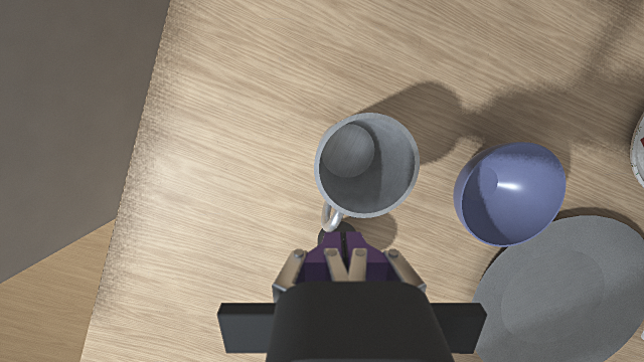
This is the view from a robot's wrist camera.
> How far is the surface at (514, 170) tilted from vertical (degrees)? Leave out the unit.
45
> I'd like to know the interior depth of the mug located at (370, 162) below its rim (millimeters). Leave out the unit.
99
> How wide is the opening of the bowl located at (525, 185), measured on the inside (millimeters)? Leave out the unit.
112
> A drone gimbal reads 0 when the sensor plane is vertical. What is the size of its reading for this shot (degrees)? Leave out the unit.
75
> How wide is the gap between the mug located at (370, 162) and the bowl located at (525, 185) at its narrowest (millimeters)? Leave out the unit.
75
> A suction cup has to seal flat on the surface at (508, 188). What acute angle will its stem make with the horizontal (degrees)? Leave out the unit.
49
